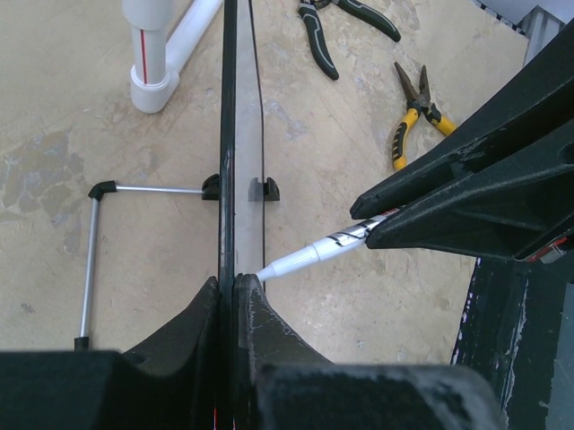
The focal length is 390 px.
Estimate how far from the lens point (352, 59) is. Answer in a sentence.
Measured from the camera, point (352, 59) is 47.3 centimetres away.
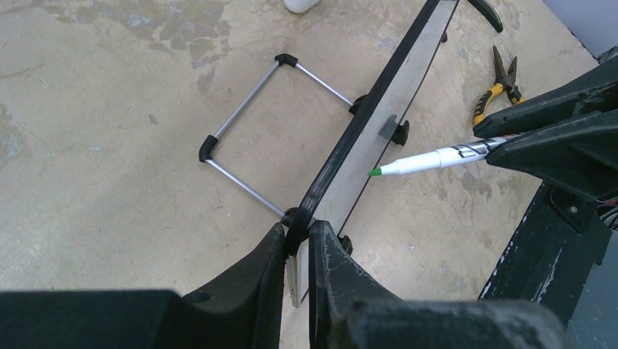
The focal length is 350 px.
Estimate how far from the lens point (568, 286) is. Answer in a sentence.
Measured from the camera, point (568, 286) is 41.6 centimetres away.
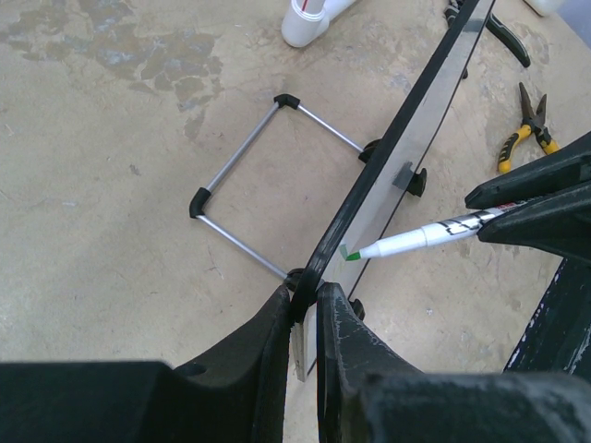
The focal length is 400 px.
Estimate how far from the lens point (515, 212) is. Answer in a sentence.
Measured from the camera, point (515, 212) is 15.4 centimetres away.
